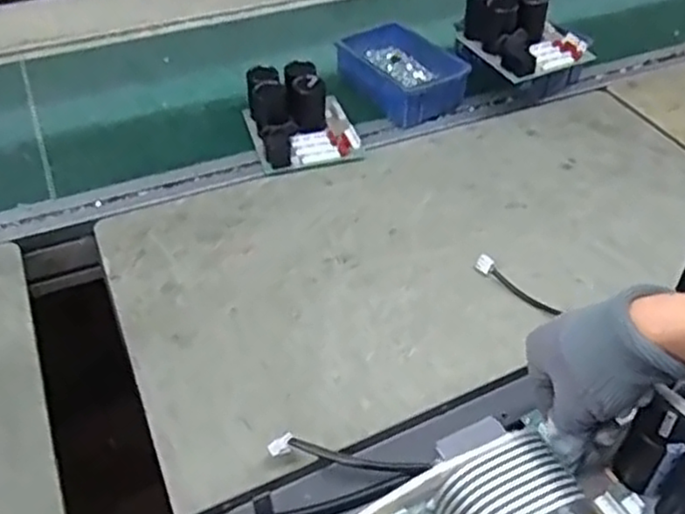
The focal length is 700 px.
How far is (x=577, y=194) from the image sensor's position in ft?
2.285

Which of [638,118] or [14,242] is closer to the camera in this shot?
[14,242]

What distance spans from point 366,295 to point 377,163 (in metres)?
0.182

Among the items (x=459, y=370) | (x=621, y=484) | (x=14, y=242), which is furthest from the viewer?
(x=14, y=242)

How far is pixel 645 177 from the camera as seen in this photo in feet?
2.360

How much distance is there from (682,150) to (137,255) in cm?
57.1

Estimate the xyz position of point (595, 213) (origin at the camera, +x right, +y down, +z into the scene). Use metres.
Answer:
(0.242, -0.041, 0.674)

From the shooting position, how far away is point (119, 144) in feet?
2.529

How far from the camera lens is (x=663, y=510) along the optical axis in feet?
1.394

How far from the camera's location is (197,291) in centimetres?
60.1

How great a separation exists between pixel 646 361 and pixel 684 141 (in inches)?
19.30

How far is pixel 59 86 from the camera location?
852mm

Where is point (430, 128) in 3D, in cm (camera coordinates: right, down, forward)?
(9.8, -14.3, 78.4)

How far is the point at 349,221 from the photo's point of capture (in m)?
0.674

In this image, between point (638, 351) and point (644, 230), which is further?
point (644, 230)

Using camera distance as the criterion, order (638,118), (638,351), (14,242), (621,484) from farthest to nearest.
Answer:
1. (638,118)
2. (14,242)
3. (621,484)
4. (638,351)

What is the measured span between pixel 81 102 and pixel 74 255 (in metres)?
0.212

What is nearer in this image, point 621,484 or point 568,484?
point 568,484

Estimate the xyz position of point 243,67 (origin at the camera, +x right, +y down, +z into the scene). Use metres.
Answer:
(-0.121, -0.231, 0.860)

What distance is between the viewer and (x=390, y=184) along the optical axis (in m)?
0.712

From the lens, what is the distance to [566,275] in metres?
0.618

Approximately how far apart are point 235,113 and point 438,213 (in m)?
0.272

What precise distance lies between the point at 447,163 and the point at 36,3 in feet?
2.215
